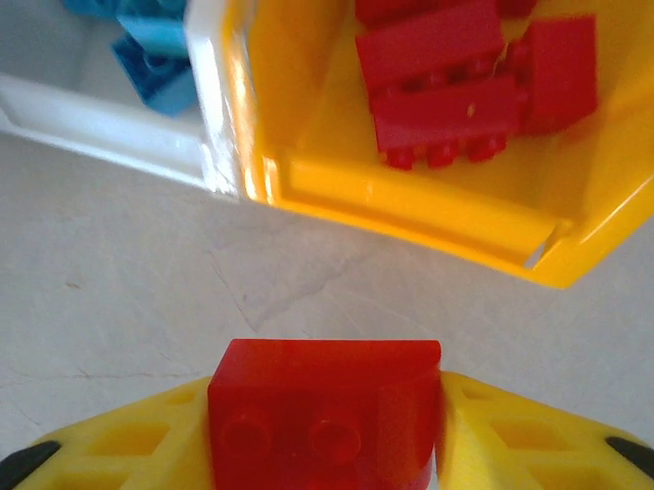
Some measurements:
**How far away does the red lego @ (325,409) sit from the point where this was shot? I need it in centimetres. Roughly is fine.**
7cm.

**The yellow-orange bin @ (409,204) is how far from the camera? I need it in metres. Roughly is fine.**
0.14m.

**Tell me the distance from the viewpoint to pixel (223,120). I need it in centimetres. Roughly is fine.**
13cm.

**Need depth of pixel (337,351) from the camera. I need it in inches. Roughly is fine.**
3in.

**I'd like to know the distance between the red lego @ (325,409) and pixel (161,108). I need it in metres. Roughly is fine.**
0.15m.

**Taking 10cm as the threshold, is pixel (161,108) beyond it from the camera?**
Yep.

